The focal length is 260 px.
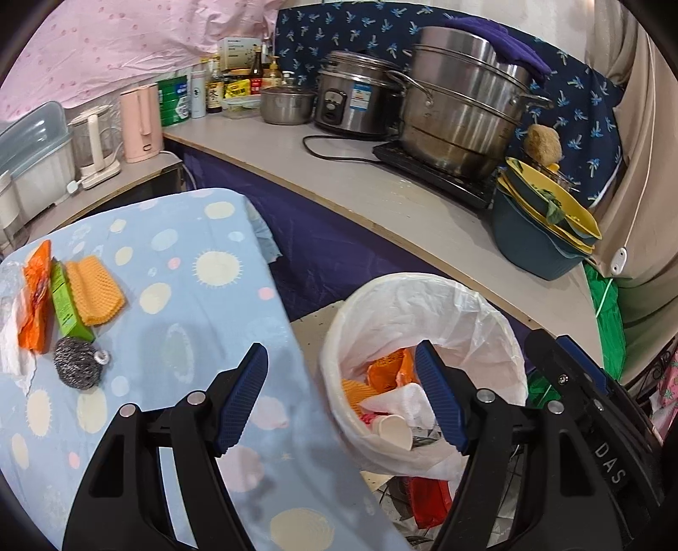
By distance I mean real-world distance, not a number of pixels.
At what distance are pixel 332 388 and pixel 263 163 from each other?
0.45 meters

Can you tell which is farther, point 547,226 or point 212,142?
point 212,142

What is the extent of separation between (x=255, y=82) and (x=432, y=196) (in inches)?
35.28

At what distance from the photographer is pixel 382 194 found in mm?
457

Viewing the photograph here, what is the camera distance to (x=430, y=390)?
0.301 ft

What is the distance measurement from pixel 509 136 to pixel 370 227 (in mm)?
398

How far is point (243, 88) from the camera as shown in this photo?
77.5cm

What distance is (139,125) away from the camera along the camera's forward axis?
19.66 inches

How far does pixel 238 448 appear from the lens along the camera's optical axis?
0.18 meters

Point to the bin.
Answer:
(504,338)

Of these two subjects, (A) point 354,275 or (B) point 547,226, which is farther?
(A) point 354,275

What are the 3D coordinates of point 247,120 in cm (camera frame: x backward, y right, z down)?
(-72.4, -31.0, -51.9)

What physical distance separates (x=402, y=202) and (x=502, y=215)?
0.18 meters

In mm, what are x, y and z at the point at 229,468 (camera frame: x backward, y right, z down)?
(-164, -96, 168)

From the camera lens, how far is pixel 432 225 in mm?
415

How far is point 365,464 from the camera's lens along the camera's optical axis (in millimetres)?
197

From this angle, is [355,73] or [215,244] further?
[355,73]

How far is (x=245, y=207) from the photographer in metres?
0.43
